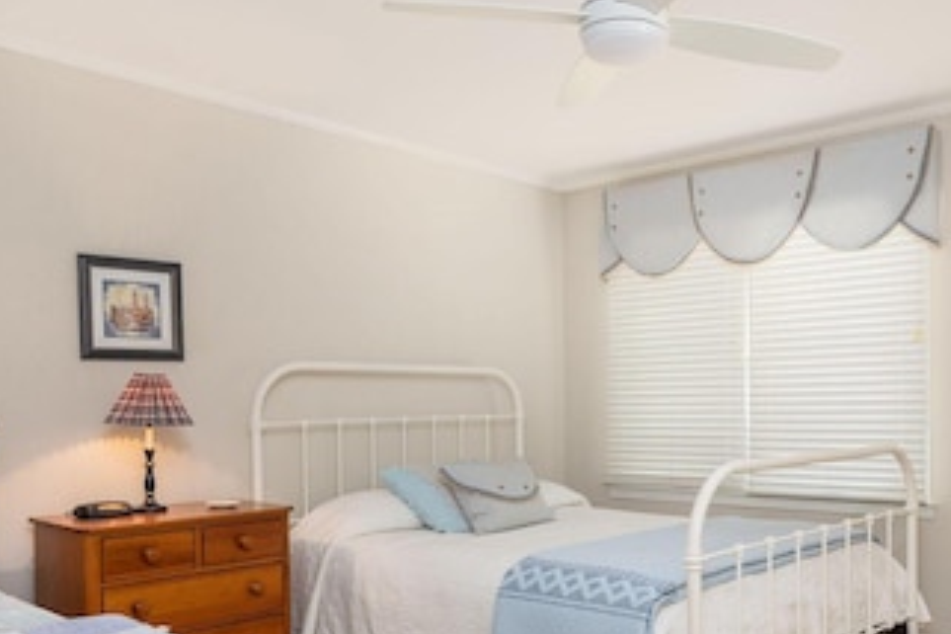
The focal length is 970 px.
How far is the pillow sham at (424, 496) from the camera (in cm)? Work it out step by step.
Endpoints: (393, 466), (461, 533)
Real size ≈ 38.6 cm
Size in pixels = sqrt((461 - 393)^2 + (533 - 466)^2) = 95 px
Distance = focal length * real size / size in pixels = 970 * 38.6 / 95 = 394.1 cm
